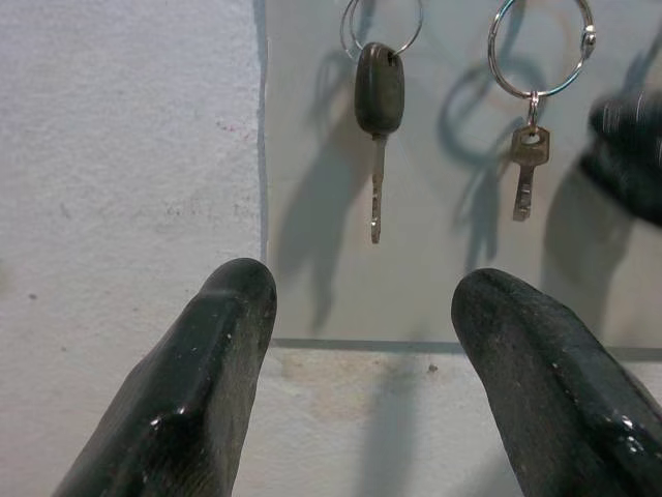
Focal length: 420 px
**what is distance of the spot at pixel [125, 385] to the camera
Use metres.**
About 0.07 metres.

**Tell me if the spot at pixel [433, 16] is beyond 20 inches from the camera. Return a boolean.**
False

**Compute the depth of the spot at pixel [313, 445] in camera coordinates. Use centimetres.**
About 25 centimetres.

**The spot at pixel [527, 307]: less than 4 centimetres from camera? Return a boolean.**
False

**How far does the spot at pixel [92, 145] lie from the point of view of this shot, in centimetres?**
About 20 centimetres.

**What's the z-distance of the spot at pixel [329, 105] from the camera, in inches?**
About 7 inches.

